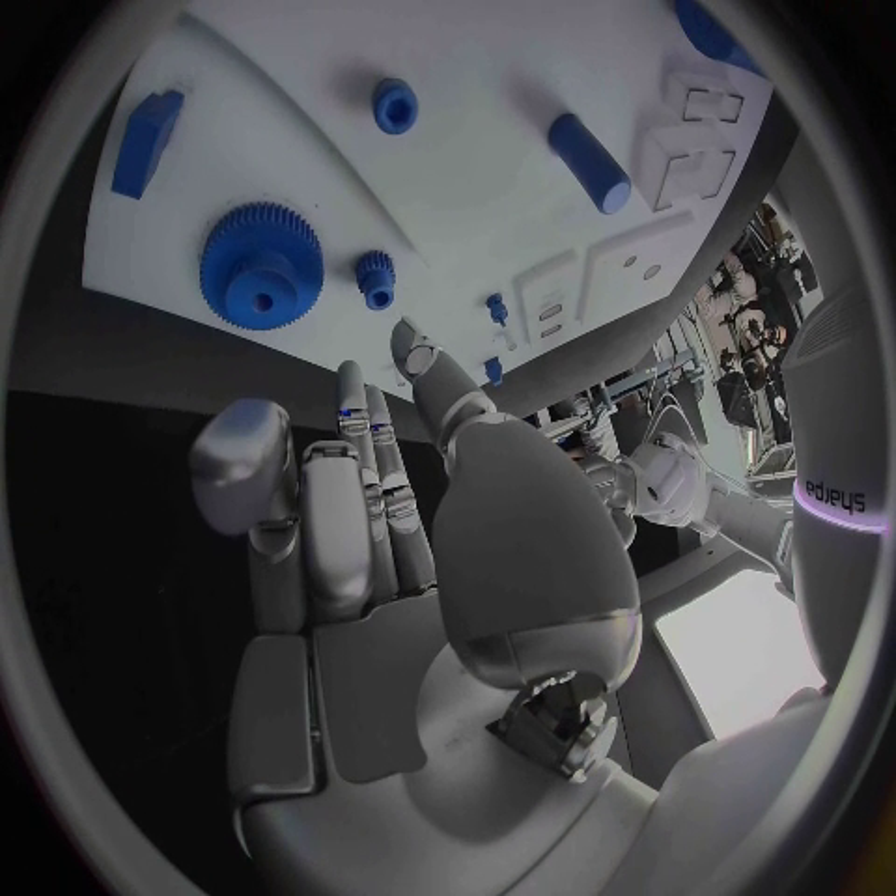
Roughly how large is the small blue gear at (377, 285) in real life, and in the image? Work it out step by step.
Physical span ≈ 2.6 cm
Edge pixels: (369, 253), (383, 309)
Span in the image = √((383 - 369)² + (309 - 253)²) = 58 px
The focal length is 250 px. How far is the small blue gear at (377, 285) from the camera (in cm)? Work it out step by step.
Distance from the camera = focal length × physical span / span in the image = 250 × 2.6 / 58 = 11.2 cm
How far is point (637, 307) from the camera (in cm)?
24.8
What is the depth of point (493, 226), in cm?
12.2
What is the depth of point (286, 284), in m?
0.090
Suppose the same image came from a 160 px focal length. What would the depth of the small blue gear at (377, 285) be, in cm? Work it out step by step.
Distance from the camera = focal length × physical span / span in the image = 160 × 2.6 / 58 = 7.2 cm
